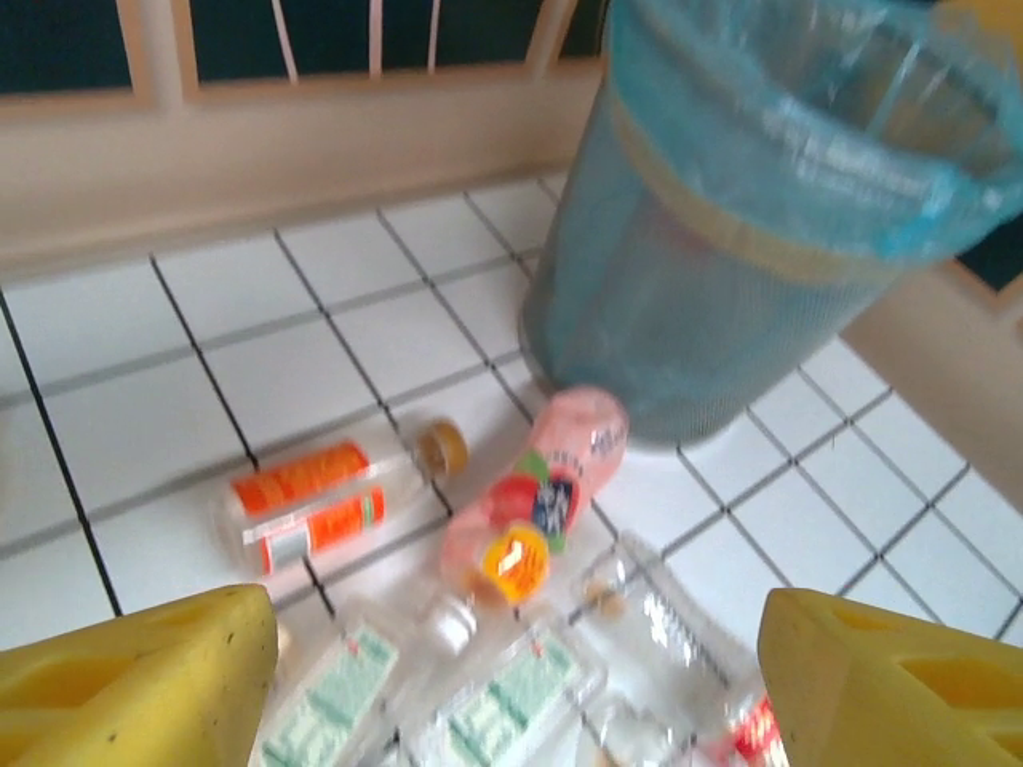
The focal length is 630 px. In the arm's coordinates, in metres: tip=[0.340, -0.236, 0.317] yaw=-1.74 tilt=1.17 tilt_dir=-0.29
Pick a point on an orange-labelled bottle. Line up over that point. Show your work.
Orange-labelled bottle: pixel (322, 497)
Going straight down, the gripper lands: below the image
Offset right in the image ≈ -0.040 m
Offset up in the image ≈ 0.146 m
Image right, in the arm's axes = (cos(yaw), sin(yaw)) = (cos(-1.74), sin(-1.74)) = (-0.168, -0.986)
Image up, in the arm's axes = (-sin(yaw), cos(yaw)) = (0.986, -0.168)
Move = offset right × image right + offset up × image up = -0.040 × (-0.168, -0.986) + 0.146 × (0.986, -0.168) = (0.151, 0.015) m
Goal = tip + move = (0.340, -0.236) + (0.151, 0.015) = (0.491, -0.221) m
Distance to move = √(0.151² + 0.015²) = 0.152 m
Lined up already (within 0.02 m)? 0.152 ≥ 0.02, so no
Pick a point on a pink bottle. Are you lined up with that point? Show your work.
Pink bottle: pixel (552, 481)
Going straight down, the gripper lands: below the image
Offset right in the image ≈ 0.097 m
Offset up in the image ≈ 0.178 m
Image right, in the arm's axes = (cos(yaw), sin(yaw)) = (cos(-1.74), sin(-1.74)) = (-0.168, -0.986)
Image up, in the arm's axes = (-sin(yaw), cos(yaw)) = (0.986, -0.168)
Move = offset right × image right + offset up × image up = 0.097 × (-0.168, -0.986) + 0.178 × (0.986, -0.168) = (0.159, -0.126) m
Goal = tip + move = (0.340, -0.236) + (0.159, -0.126) = (0.499, -0.362) m
Distance to move = √(0.159² + (-0.126)²) = 0.203 m
Lined up (within 0.02 m)? 0.203 ≥ 0.02, so no
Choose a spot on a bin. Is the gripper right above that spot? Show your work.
Bin: pixel (688, 306)
Going straight down, the gripper lands: below the image
Offset right in the image ≈ 0.149 m
Offset up in the image ≈ 0.249 m
Image right, in the arm's axes = (cos(yaw), sin(yaw)) = (cos(-1.74), sin(-1.74)) = (-0.168, -0.986)
Image up, in the arm's axes = (-sin(yaw), cos(yaw)) = (0.986, -0.168)
Move = offset right × image right + offset up × image up = 0.149 × (-0.168, -0.986) + 0.249 × (0.986, -0.168) = (0.220, -0.189) m
Goal = tip + move = (0.340, -0.236) + (0.220, -0.189) = (0.560, -0.425) m
Distance to move = √(0.220² + (-0.189)²) = 0.290 m
Lined up (within 0.02 m)? 0.290 ≥ 0.02, so no
